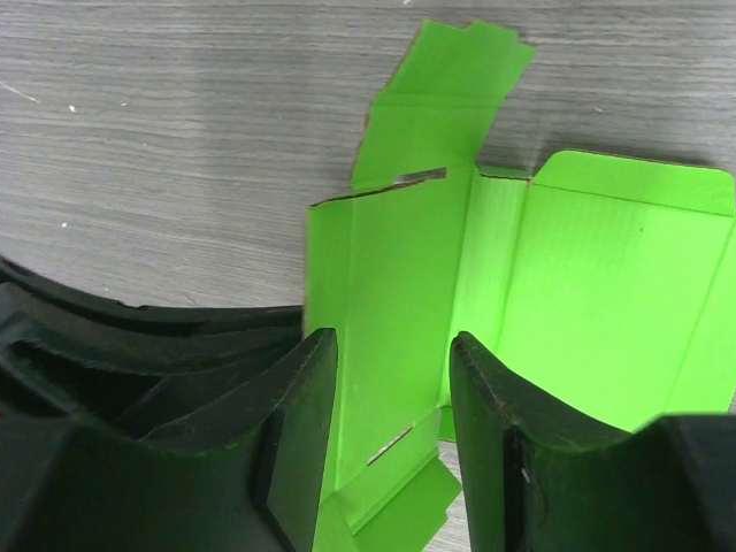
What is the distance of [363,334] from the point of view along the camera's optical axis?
6.66 inches

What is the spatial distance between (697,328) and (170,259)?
0.883 feet

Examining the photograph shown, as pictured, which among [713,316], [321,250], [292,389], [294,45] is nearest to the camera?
[292,389]

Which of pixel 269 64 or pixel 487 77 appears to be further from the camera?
pixel 269 64

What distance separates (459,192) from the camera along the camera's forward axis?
0.20 meters

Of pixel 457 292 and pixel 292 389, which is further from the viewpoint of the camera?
pixel 457 292

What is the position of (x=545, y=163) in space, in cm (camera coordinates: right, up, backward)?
(7.2, 4.6, -19.8)

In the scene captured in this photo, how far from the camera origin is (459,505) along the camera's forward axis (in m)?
0.28

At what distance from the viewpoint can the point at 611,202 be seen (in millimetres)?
193

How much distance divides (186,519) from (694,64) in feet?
0.68

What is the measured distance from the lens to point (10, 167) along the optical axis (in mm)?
314

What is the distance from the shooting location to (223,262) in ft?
0.92

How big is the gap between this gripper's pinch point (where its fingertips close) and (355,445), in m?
0.06

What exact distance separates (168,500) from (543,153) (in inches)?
7.49

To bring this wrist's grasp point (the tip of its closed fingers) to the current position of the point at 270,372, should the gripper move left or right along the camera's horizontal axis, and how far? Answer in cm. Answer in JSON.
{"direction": "left", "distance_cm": 2.8}

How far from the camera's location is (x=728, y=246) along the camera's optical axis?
182 mm

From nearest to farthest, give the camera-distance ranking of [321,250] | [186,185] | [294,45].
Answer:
[321,250] → [294,45] → [186,185]

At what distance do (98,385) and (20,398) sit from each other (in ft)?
0.06

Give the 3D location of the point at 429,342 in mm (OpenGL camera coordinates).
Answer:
(26, -28, -210)

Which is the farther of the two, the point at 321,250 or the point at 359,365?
the point at 359,365

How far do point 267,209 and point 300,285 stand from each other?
0.140 ft

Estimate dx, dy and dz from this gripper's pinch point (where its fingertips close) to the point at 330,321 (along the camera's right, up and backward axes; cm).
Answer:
(-1.8, 0.6, -0.5)

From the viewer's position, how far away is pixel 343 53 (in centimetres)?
21.6

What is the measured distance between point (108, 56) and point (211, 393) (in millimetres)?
205

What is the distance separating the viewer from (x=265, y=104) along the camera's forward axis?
0.24 metres

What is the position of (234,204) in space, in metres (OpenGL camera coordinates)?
(-0.069, 0.037, -0.264)

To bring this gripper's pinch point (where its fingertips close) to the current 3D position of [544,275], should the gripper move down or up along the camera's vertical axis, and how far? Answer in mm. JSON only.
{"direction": "up", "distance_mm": 20}
